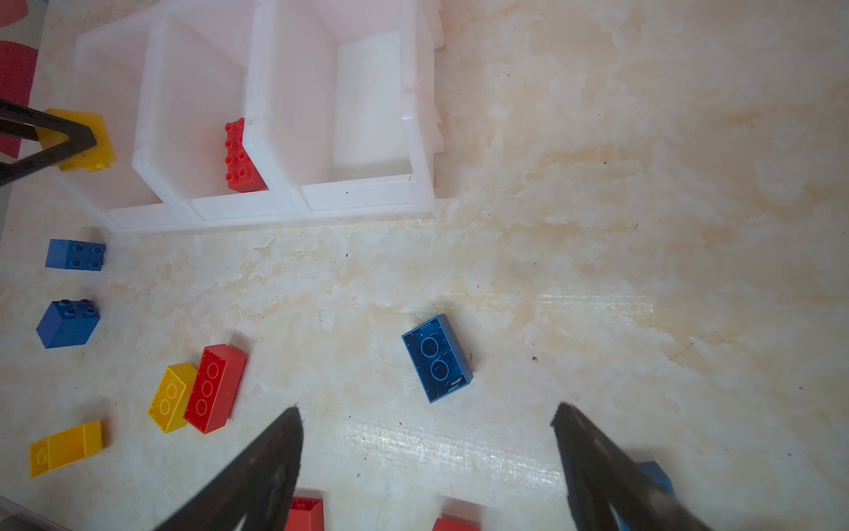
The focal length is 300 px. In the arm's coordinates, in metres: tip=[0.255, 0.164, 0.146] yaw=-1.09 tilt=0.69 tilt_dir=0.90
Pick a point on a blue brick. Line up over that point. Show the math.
Blue brick: at (431, 344)
Spot straight below the gripper: (482, 355)
Offset right in the image ≈ -0.034 m
Offset up in the image ≈ 0.009 m
Image right, in the arm's axes = (cos(yaw), sin(yaw)) = (cos(-1.09), sin(-1.09)) = (0.462, -0.887)
Image up, in the arm's axes = (-sin(yaw), cos(yaw)) = (0.887, 0.462)
Move = offset right × image right + offset up × image up = -0.034 × (0.462, -0.887) + 0.009 × (0.887, 0.462) = (-0.008, 0.034) m
New position = tip + move = (0.255, 0.164) + (-0.008, 0.034) = (0.247, 0.198) m
Length of the move = √((-0.008)² + 0.034²) = 0.035 m
Lined up already (within 0.02 m)? 0.035 ≥ 0.02, so no
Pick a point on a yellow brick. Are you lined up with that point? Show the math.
Yellow brick: at (166, 410)
Spot straight below the gripper: (482, 355)
Offset right in the image ≈ -0.298 m
Offset up in the image ≈ -0.057 m
Image right, in the arm's axes = (cos(yaw), sin(yaw)) = (cos(-1.09), sin(-1.09)) = (0.462, -0.887)
Image up, in the arm's axes = (-sin(yaw), cos(yaw)) = (0.887, 0.462)
Move = offset right × image right + offset up × image up = -0.298 × (0.462, -0.887) + (-0.057) × (0.887, 0.462) = (-0.188, 0.238) m
New position = tip + move = (0.255, 0.164) + (-0.188, 0.238) = (0.067, 0.402) m
Length of the move = √((-0.188)² + 0.238²) = 0.303 m
Lined up (within 0.02 m)? 0.303 ≥ 0.02, so no
